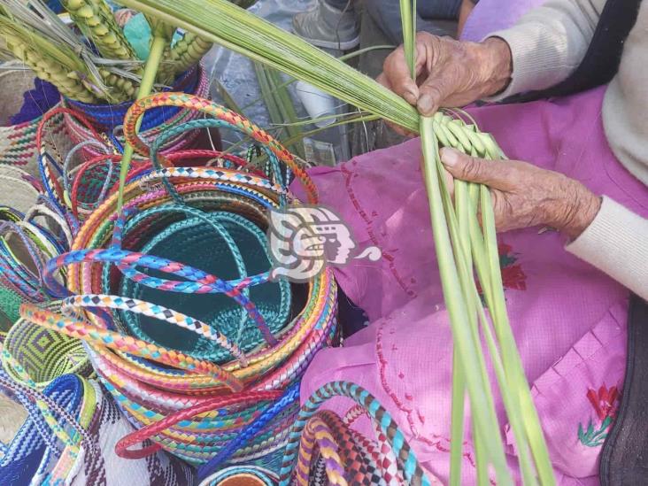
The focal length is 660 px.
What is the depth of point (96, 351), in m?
0.707
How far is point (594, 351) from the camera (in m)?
0.665
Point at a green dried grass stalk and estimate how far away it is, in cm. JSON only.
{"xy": [145, 88], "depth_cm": 63.7}
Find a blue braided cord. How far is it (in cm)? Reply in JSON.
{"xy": [147, 264], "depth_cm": 62.5}
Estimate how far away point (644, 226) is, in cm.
65.4
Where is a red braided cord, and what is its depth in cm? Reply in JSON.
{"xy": [219, 114], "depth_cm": 67.4}
